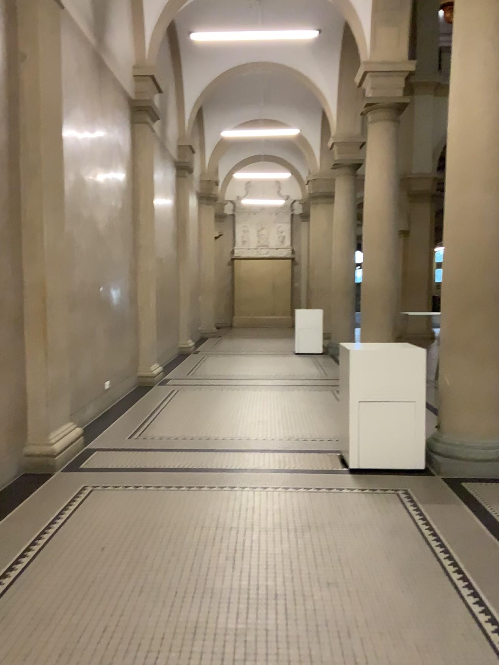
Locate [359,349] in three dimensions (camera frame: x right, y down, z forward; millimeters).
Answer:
(891, 135, 4846)

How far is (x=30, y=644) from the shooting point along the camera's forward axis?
2493 mm

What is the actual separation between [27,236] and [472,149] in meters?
3.61

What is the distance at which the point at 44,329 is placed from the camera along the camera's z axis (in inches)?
192

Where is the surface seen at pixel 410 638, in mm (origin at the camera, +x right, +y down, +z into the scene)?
(683, 1302, 2546)

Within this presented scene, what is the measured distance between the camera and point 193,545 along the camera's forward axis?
11.3 feet

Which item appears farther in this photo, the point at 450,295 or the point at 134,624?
the point at 450,295

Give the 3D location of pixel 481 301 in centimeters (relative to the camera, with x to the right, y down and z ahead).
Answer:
(183, -25, 476)

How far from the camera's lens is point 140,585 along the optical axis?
299cm

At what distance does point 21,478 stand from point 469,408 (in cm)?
359

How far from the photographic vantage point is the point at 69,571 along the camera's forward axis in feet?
10.3

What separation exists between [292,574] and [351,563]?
353 millimetres

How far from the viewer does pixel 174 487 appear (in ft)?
14.5

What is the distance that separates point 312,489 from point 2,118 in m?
3.55

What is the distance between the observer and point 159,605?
2.81m

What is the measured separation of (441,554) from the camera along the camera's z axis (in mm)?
3335

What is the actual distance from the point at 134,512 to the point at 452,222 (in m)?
3.26

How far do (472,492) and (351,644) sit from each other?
215 cm

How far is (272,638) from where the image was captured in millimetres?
2535

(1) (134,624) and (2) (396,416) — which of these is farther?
(2) (396,416)
